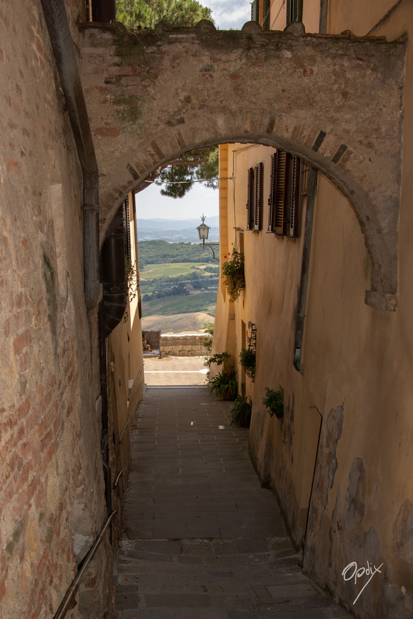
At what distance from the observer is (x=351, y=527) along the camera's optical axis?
15.0ft

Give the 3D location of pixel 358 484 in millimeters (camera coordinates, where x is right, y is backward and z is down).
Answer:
(1377, -4465, 1590)

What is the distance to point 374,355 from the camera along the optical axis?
425cm

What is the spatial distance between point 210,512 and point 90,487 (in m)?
3.68

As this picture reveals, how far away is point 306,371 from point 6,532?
4.74 meters

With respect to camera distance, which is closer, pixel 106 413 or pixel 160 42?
pixel 160 42

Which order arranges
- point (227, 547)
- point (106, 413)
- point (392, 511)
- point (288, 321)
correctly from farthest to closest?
1. point (288, 321)
2. point (227, 547)
3. point (106, 413)
4. point (392, 511)

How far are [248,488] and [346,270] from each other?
4374 millimetres

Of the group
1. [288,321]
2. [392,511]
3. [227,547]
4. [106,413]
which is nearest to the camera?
[392,511]

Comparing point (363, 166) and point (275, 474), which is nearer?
point (363, 166)

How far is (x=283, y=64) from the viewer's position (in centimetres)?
415

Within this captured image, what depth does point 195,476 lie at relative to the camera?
27.0ft

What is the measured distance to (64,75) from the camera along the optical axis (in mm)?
3340

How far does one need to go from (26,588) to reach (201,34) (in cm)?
411

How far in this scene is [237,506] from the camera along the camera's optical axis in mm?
7227

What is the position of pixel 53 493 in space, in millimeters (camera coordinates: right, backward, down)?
(-922, -2967, 1109)

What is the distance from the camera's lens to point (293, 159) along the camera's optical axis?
7.05m

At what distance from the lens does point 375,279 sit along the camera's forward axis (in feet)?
13.9

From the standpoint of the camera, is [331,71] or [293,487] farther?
[293,487]

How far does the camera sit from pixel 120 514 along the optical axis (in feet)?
21.2

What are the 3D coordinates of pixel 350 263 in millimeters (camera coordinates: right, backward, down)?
(1440, -4930, -457)

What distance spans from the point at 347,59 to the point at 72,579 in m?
4.55

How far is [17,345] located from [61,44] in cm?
206
